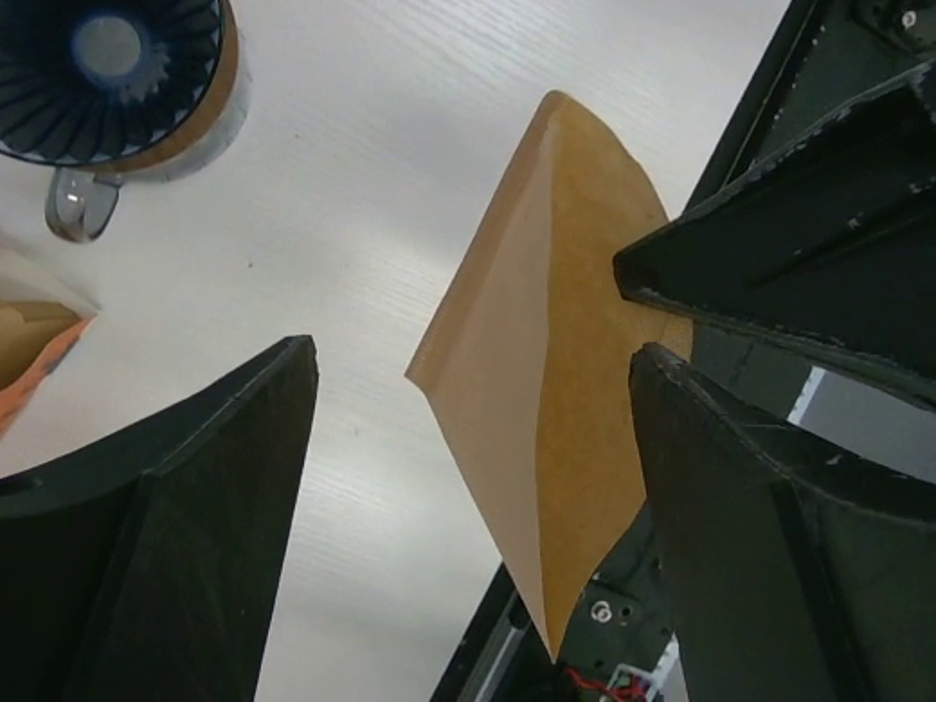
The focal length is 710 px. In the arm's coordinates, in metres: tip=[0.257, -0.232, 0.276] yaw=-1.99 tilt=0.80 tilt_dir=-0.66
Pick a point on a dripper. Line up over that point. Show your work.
Dripper: pixel (53, 8)
Spot straight below the gripper: (364, 260)
Gap right in the picture ≈ -0.125 m
Gap up in the picture ≈ 0.109 m
Picture right, in the arm's axes = (cos(yaw), sin(yaw)) = (cos(-1.99), sin(-1.99)) = (-0.407, -0.913)
Picture up, in the arm's axes = (-sin(yaw), cos(yaw)) = (0.913, -0.407)
Move = gap right × picture right + gap up × picture up = -0.125 × (-0.407, -0.913) + 0.109 × (0.913, -0.407) = (0.150, 0.070) m
Goal = tip + move = (0.257, -0.232) + (0.150, 0.070) = (0.407, -0.162) m
Length of the move = √(0.150² + 0.070²) = 0.166 m
Lined up before moving (within 0.02 m)? 0.166 ≥ 0.02, so no
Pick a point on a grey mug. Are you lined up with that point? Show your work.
Grey mug: pixel (202, 117)
Spot straight below the gripper: (364, 260)
Gap right in the picture ≈ -0.070 m
Gap up in the picture ≈ 0.066 m
Picture right, in the arm's axes = (cos(yaw), sin(yaw)) = (cos(-1.99), sin(-1.99)) = (-0.407, -0.913)
Picture up, in the arm's axes = (-sin(yaw), cos(yaw)) = (0.913, -0.407)
Move = gap right × picture right + gap up × picture up = -0.070 × (-0.407, -0.913) + 0.066 × (0.913, -0.407) = (0.089, 0.037) m
Goal = tip + move = (0.257, -0.232) + (0.089, 0.037) = (0.346, -0.195) m
Length of the move = √(0.089² + 0.037²) = 0.096 m
Lined up (within 0.02 m)? 0.096 ≥ 0.02, so no
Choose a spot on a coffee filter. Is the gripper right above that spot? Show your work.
Coffee filter: pixel (555, 378)
Spot straight below the gripper: (364, 260)
Gap right in the picture ≈ 0.025 m
Gap up in the picture ≈ -0.010 m
Picture right, in the arm's axes = (cos(yaw), sin(yaw)) = (cos(-1.99), sin(-1.99)) = (-0.407, -0.913)
Picture up, in the arm's axes = (-sin(yaw), cos(yaw)) = (0.913, -0.407)
Move = gap right × picture right + gap up × picture up = 0.025 × (-0.407, -0.913) + (-0.010) × (0.913, -0.407) = (-0.019, -0.019) m
Goal = tip + move = (0.257, -0.232) + (-0.019, -0.019) = (0.238, -0.251) m
Length of the move = √((-0.019)² + (-0.019)²) = 0.027 m
Lined up (within 0.02 m)? 0.027 ≥ 0.02, so no
